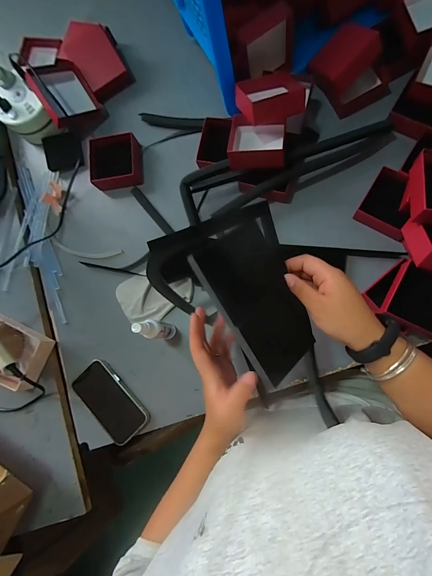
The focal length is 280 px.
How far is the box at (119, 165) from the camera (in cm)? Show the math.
Endpoints: (116, 134), (116, 190)
Real size ≈ 10.6 cm
Apparent size = 190 − 134 = 56 px
Distance = focal length × real size ÷ apparent size = 280 × 10.6 ÷ 56 = 53.0 cm
